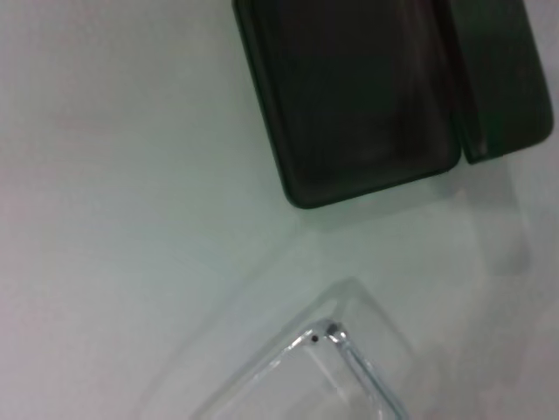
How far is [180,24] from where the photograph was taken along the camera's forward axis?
203mm

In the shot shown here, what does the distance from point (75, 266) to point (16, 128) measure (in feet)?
0.18

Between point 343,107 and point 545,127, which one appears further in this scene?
point 343,107

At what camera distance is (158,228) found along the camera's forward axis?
0.20 meters

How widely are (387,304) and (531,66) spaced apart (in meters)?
0.10

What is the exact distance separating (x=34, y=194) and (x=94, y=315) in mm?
50

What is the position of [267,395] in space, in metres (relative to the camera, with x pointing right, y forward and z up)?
(-0.007, 0.198, -0.068)

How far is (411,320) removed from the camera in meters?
0.20

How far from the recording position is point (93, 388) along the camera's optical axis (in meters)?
0.20

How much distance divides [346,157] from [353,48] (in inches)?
1.60

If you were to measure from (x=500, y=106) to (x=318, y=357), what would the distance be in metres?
0.11

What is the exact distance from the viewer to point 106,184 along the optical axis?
0.20 metres

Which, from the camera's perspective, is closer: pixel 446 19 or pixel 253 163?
pixel 446 19

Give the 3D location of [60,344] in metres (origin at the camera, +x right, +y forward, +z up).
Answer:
(-0.082, 0.195, -0.048)

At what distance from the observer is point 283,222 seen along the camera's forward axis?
20.2 centimetres

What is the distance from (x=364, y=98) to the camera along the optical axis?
198 mm

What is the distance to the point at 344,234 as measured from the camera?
0.20 m

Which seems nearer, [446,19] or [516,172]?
[446,19]

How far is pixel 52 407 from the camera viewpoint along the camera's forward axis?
193 millimetres

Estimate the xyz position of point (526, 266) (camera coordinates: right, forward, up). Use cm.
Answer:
(9.4, 20.8, -2.1)

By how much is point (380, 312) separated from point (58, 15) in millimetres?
165
